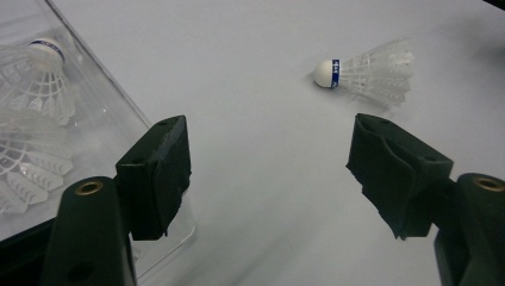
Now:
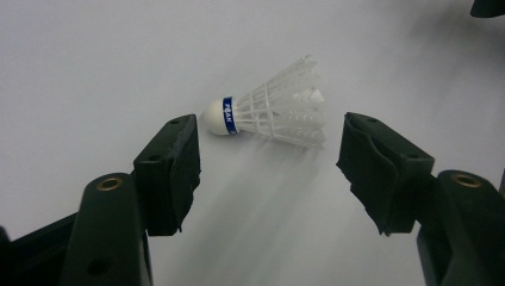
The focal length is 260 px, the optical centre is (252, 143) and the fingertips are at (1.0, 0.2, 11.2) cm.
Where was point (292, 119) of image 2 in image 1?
[383, 83]
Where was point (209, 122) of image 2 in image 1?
[318, 74]
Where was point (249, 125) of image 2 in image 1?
[347, 83]
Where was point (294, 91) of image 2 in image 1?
[390, 64]
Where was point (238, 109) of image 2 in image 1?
[342, 70]
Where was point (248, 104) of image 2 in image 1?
[349, 68]
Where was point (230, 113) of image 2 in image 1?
[337, 70]
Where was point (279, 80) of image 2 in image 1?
[377, 55]
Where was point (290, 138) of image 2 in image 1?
[377, 96]
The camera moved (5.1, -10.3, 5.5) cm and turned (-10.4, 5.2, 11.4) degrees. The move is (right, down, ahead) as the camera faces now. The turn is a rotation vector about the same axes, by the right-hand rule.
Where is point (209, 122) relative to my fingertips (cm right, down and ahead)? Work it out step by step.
In image 1: (318, 74)
Lens distortion: small
With the camera's turn undone = (318, 74) rotated by (10.4, -5.2, -11.4) degrees = (277, 12)
Shift in y = 12 - 122 = -110 px
Pixels from centre = 12 - 143 = -131 px
Depth = (focal length * move down - pixels from centre * move ahead) / shift = (260 * (-10.3) - (-131) * 5.5) / (-110) = (-2678 - (-720.5)) / (-110) = -1957.5 / (-110) = 17.8 cm
Right of the camera = (x - centre x) * depth / focal length = (209 - 252) * 17.8 / 260 = -2.9 cm
Down from the camera = (y - centre y) * depth / focal length = (122 - 143) * 17.8 / 260 = -1.4 cm
Offset = (right, down, depth) - fingertips = (-2.9, -1.4, 17.8) - (1.0, 0.2, 11.2) = (-3.9, -1.6, 6.6) cm
If I closed now, would that point be between the fingertips? no
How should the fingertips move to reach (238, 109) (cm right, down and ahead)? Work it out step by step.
In image 1: (342, 70)
Lens distortion: small
With the camera's turn undone = (342, 70) rotated by (10.4, -5.2, -11.4) degrees = (301, 3)
Shift in y = 3 - 109 = -106 px
Pixels from centre = 3 - 143 = -140 px
Depth = (focal length * move down - pixels from centre * move ahead) / shift = (260 * (-10.3) - (-140) * 5.5) / (-106) = (-2678 - (-770)) / (-106) = -1908 / (-106) = 18.0 cm
Right of the camera = (x - centre x) * depth / focal length = (238 - 252) * 18.0 / 260 = -1.0 cm
Down from the camera = (y - centre y) * depth / focal length = (109 - 143) * 18.0 / 260 = -2.4 cm
Offset = (right, down, depth) - fingertips = (-1.0, -2.4, 18.0) - (1.0, 0.2, 11.2) = (-2.0, -2.6, 6.8) cm
If I closed now, would that point be between the fingertips? no
